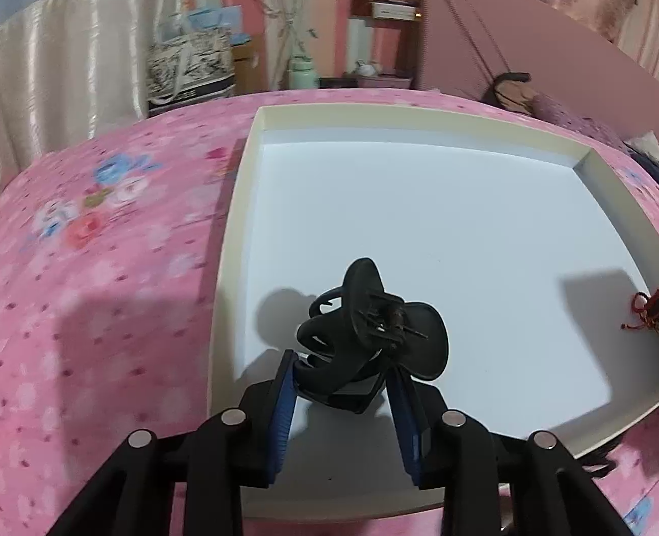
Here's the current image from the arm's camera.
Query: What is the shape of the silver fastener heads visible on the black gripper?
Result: The silver fastener heads are round.
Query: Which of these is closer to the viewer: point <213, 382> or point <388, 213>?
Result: point <213, 382>
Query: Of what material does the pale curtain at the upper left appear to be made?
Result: The curtain appears to be made of fabric.
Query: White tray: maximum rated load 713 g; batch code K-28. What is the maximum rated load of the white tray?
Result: 713 g
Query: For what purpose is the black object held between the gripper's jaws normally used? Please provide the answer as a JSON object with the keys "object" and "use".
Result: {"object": "claw clip", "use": "holding hair in place"}
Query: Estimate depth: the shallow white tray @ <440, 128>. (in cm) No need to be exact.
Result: about 22 centimetres
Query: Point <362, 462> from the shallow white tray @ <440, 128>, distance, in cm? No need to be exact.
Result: about 24 centimetres
